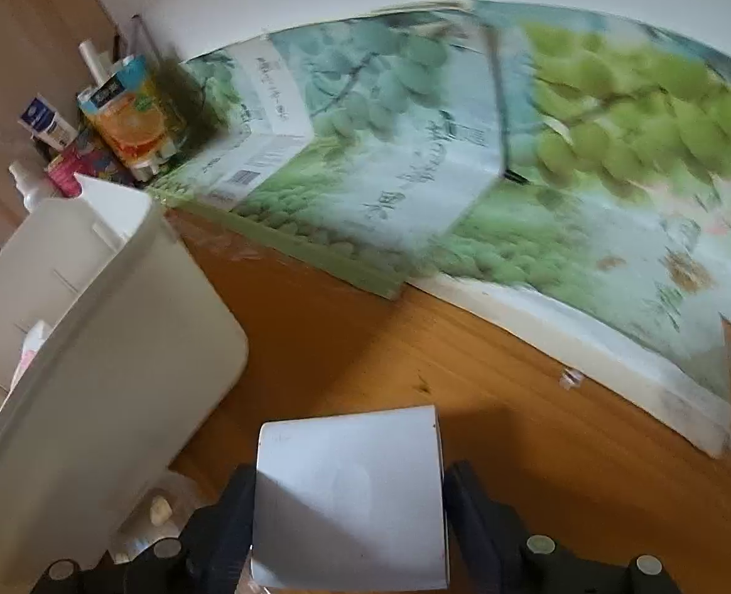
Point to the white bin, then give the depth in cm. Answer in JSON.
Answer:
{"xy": [98, 367], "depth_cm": 10.3}

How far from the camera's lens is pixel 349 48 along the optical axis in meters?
0.202

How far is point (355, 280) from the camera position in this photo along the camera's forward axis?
0.183m

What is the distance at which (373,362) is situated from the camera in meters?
0.153

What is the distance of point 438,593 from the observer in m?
0.093

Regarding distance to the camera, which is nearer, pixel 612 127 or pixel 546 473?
pixel 546 473

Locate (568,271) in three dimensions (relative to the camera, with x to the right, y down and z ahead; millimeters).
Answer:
(88, -14, 154)

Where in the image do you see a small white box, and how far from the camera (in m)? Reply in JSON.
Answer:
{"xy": [350, 505], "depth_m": 0.093}

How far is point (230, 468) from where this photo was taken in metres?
0.139

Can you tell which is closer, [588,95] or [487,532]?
[487,532]

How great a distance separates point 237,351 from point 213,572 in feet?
0.343

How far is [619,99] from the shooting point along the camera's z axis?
12.7 centimetres

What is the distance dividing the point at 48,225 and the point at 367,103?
262 millimetres

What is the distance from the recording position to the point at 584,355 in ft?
0.422

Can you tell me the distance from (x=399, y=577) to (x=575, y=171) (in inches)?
7.67

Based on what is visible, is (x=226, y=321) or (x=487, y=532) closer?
(x=487, y=532)

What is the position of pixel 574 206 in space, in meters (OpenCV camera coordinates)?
(0.107, -0.051, 0.178)

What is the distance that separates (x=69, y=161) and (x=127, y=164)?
0.224 ft

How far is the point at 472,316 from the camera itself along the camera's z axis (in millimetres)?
154
